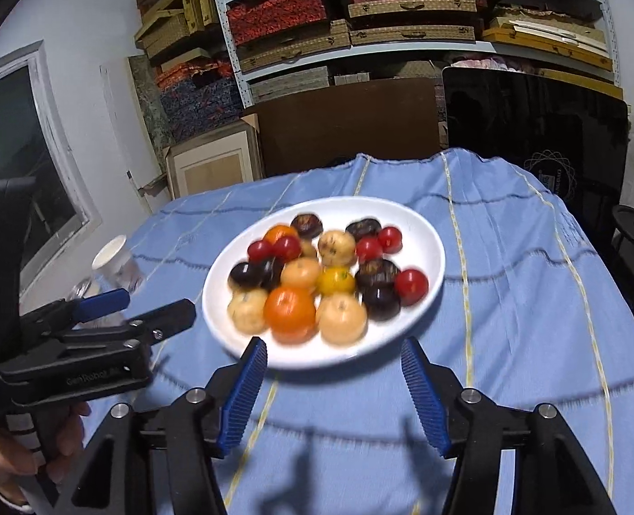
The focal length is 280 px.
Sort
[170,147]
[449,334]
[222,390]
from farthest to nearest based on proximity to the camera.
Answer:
[170,147] → [449,334] → [222,390]

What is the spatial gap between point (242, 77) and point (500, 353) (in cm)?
144.6

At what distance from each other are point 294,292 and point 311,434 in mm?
117

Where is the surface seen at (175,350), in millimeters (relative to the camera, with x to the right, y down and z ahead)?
(-161, 101, 270)

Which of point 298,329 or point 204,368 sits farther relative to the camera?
point 204,368

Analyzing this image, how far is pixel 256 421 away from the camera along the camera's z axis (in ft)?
0.631

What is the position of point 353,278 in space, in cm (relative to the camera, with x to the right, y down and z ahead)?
(3.3, 1.8, 24.6)

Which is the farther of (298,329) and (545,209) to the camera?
(545,209)

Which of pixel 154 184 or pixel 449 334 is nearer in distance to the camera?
pixel 449 334

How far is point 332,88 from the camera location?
106.3 centimetres

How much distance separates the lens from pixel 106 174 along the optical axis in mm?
1108

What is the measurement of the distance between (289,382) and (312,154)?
3.898ft

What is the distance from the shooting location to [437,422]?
0.065 metres

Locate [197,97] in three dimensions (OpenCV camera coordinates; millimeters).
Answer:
(-694, -912, 1288)

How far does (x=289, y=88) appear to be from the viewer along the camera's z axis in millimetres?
1143

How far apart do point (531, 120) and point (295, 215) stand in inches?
43.18

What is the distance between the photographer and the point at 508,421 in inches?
2.25

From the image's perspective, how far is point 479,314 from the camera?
0.212m

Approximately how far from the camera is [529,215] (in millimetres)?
291

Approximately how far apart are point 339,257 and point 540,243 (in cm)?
22.6

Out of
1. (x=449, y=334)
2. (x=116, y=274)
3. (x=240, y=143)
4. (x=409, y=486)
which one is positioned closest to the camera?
(x=409, y=486)

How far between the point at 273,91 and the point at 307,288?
125.2 centimetres

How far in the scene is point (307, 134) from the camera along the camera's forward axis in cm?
120.1
